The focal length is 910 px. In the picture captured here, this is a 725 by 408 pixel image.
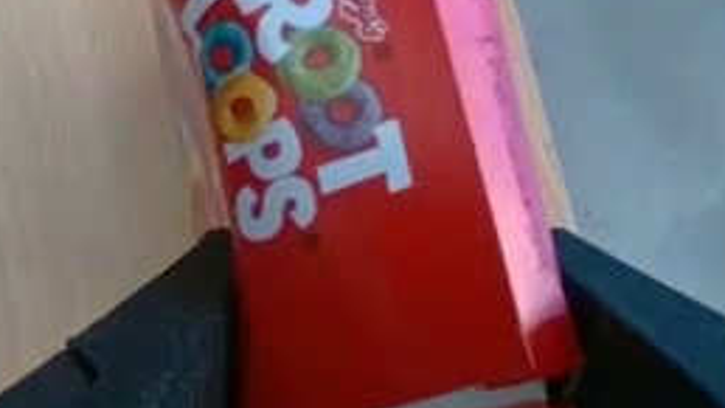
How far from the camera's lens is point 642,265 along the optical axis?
4.465 ft

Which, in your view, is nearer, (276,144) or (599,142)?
(276,144)

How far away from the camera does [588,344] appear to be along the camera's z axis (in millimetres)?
88

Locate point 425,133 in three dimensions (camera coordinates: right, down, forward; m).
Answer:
(0.006, -0.007, 0.085)

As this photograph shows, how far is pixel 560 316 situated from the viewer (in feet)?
0.287

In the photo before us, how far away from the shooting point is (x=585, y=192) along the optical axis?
134.8 cm

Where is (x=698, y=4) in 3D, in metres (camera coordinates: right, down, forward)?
(0.525, -0.315, 1.434)

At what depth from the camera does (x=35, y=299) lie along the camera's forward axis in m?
0.194

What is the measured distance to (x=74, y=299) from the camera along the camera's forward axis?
196 mm

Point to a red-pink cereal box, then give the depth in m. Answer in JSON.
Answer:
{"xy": [352, 223], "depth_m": 0.086}

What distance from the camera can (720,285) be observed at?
1.390m

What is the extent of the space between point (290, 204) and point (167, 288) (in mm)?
15

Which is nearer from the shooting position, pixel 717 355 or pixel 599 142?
pixel 717 355

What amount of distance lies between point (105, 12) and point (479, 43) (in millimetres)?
139

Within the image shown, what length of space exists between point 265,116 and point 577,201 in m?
1.297

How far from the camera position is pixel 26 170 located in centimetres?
19.6

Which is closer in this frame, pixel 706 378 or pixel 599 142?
pixel 706 378
